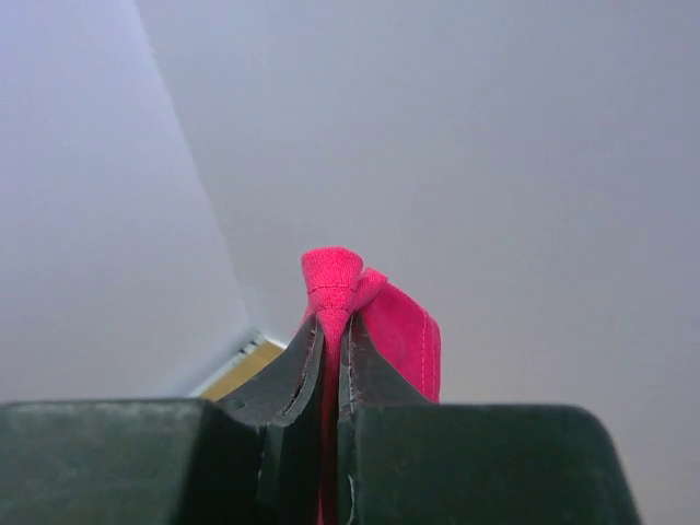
Please tell me whether the spot at x=470, y=205 or the spot at x=76, y=236 is farther from the camera.
Answer: The spot at x=76, y=236.
What depth does the camera see the spot at x=43, y=37 at? Round it.
Answer: 52 centimetres.
Could you tell me how far apart the spot at x=43, y=37 and the spot at x=609, y=207 really are? Round it.
Answer: 65 centimetres.
Given 100 centimetres, is the spot at x=57, y=271 nearer the camera than that? Write 1 for yes and 0 for no.
Answer: 1
What's the depth to the spot at x=609, y=207? Round it.
Answer: 36 centimetres.
Does the spot at x=532, y=256 lie beyond 20 centimetres of the camera? Write 1 for yes and 0 for no.
Answer: 1
From the camera, how far is the spot at x=523, y=104? Round it.
Answer: 36 centimetres.
